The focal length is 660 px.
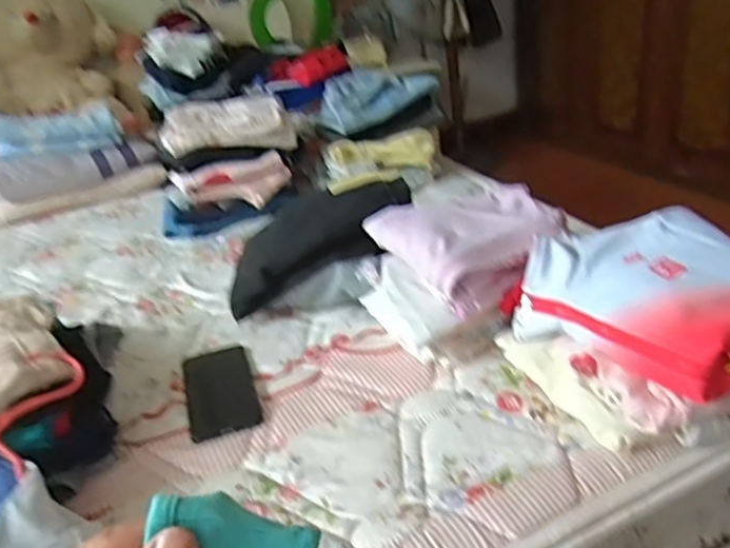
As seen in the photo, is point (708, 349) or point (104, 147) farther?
point (104, 147)

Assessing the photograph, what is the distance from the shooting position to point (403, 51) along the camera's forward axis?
2.746 meters

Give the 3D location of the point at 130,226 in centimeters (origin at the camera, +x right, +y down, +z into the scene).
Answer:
(-44.2, -9.0, 124.9)

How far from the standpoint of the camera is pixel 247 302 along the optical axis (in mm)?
872

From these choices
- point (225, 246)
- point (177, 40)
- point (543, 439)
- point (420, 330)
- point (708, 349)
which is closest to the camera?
point (708, 349)

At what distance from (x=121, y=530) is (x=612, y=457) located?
0.510 m

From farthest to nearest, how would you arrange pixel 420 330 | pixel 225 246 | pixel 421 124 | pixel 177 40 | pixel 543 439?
pixel 177 40 > pixel 421 124 > pixel 225 246 > pixel 420 330 > pixel 543 439

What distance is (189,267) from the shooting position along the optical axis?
107.2cm

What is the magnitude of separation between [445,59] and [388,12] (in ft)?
1.001

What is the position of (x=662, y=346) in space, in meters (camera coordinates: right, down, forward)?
(0.269, 0.065, 0.589)

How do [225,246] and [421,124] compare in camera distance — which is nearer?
[225,246]

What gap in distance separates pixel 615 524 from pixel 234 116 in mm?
922

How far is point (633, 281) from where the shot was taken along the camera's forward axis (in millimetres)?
652

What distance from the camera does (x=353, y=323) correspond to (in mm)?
860

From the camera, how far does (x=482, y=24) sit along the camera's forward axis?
2759mm

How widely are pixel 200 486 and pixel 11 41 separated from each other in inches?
60.99

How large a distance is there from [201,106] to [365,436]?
77.8 cm

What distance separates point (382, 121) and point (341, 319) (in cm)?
53.6

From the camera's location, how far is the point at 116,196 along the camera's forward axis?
1397 mm

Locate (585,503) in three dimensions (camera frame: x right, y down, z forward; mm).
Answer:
(197, 205, 584)

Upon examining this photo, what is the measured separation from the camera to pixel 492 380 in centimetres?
73.5

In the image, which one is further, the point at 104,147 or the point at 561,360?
the point at 104,147

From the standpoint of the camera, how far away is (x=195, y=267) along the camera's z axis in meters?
1.067
